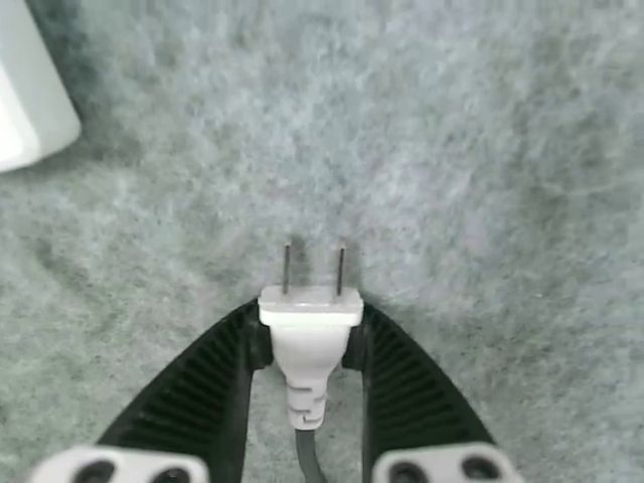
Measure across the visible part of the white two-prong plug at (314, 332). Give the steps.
Real span ≈ 2.2 cm
Opposite edges: (273, 345), (360, 319)
Span in pixels = sqrt((360 - 273)^2 + (345 - 319)^2) = 91 px
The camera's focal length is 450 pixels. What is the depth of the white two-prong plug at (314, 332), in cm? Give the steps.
Distance from the camera = focal length * real span / span in pixels = 450 * 2.2 / 91 = 10.9 cm
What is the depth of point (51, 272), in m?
0.114
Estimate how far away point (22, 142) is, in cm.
8.3
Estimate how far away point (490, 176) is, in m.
0.107
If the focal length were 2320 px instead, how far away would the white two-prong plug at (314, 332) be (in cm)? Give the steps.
Distance from the camera = focal length * real span / span in pixels = 2320 * 2.2 / 91 = 56.1 cm
